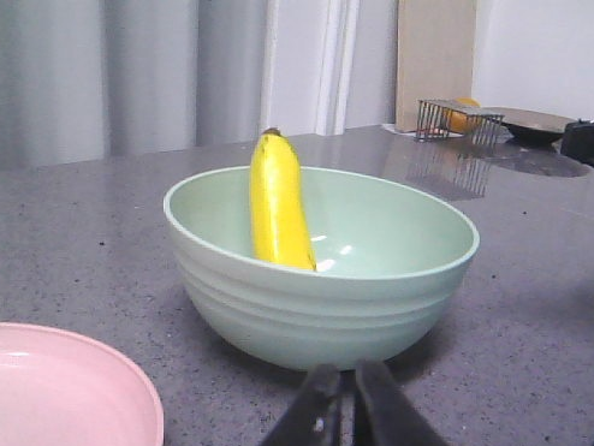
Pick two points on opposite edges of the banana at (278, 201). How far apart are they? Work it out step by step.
Actual size ~ 3.7 cm
Edge pixels: (250, 206), (301, 197)
Size in pixels = sqrt((301 - 250)**2 + (206 - 197)**2) = 52 px
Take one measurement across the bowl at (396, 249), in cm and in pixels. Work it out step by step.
Actual size ~ 16.3 cm
Edge pixels: (178, 266), (464, 271)
Size in pixels = sqrt((464 - 178)**2 + (271 - 266)**2) = 286 px
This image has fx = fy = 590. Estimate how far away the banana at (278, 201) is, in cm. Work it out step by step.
Depth = focal length * actual size / size in pixels = 590 * 3.7 / 52 = 42.0 cm
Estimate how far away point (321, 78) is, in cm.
95.6
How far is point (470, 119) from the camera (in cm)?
117.0
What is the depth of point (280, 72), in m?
0.896
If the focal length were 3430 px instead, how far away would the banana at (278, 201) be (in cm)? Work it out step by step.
Depth = focal length * actual size / size in pixels = 3430 * 3.7 / 52 = 244.1 cm
